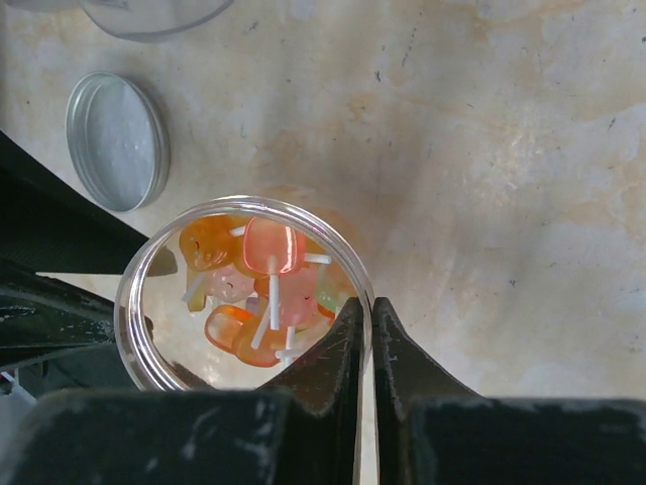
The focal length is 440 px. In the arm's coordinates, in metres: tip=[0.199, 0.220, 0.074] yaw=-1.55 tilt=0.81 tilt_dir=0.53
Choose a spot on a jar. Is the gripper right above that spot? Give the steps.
Jar: at (172, 361)
Spot straight below the gripper: (432, 268)
Offset right in the image ~ -0.065 m
Offset up in the image ~ -0.023 m
Image right, in the arm's axes = (cos(yaw), sin(yaw)) = (cos(-1.55), sin(-1.55)) = (0.021, -1.000)
Image up, in the arm's axes = (-sin(yaw), cos(yaw)) = (1.000, 0.021)
Move = offset right * image right + offset up * image up = -0.065 * (0.021, -1.000) + (-0.023) * (1.000, 0.021) = (-0.024, 0.065) m
Goal = tip + move = (0.199, 0.220) + (-0.024, 0.065) = (0.175, 0.285) m
Distance to move = sqrt((-0.024)**2 + 0.065**2) = 0.069 m
Lined up (within 0.02 m)? 0.069 >= 0.02, so no
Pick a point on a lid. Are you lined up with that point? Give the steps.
Lid: at (115, 130)
Spot straight below the gripper: (432, 268)
Offset right in the image ~ -0.214 m
Offset up in the image ~ 0.068 m
Image right, in the arm's axes = (cos(yaw), sin(yaw)) = (cos(-1.55), sin(-1.55)) = (0.021, -1.000)
Image up, in the arm's axes = (-sin(yaw), cos(yaw)) = (1.000, 0.021)
Move = offset right * image right + offset up * image up = -0.214 * (0.021, -1.000) + 0.068 * (1.000, 0.021) = (0.064, 0.215) m
Goal = tip + move = (0.199, 0.220) + (0.064, 0.215) = (0.263, 0.435) m
Distance to move = sqrt(0.064**2 + 0.215**2) = 0.224 m
Lined up (within 0.02 m)? 0.224 >= 0.02, so no
